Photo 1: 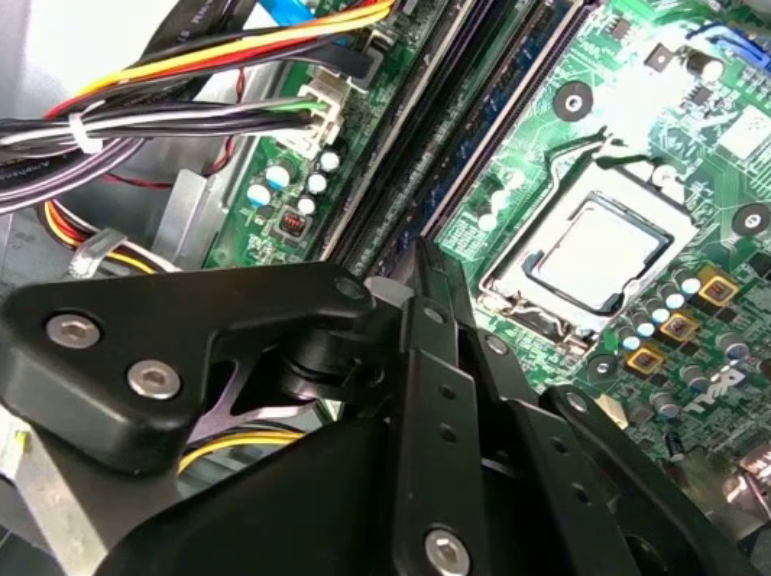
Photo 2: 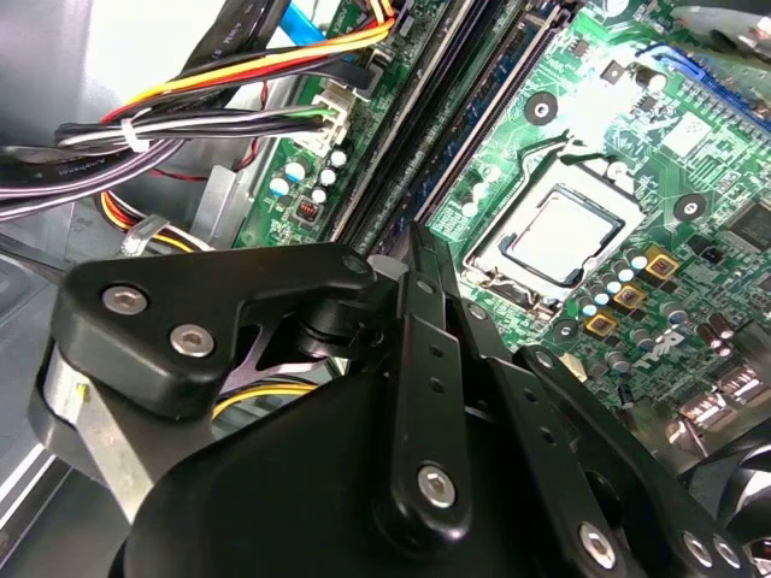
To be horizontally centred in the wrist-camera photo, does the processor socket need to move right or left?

left

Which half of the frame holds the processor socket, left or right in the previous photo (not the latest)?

right

